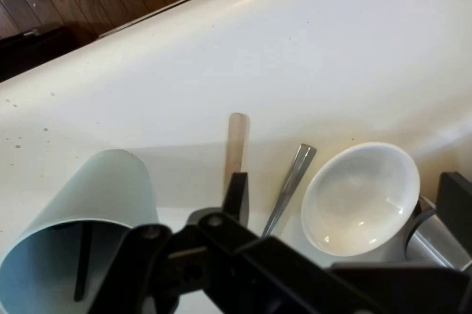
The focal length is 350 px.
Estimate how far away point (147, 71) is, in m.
0.289
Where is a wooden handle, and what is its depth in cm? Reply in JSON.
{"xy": [238, 120], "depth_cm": 32.8}
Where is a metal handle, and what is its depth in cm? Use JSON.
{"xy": [306, 152], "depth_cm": 36.1}
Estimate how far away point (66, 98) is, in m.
0.280
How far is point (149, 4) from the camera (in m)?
1.112
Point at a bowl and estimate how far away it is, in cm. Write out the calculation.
Position in the image: (362, 193)
Edges: (313, 245), (406, 153)
Apparent size = √((406 − 313)² + (245 − 153)²) = 131 px
Actual size ≈ 14.1 cm
Depth = focal length × actual size ÷ apparent size = 350 × 14.1 ÷ 131 = 37.7 cm
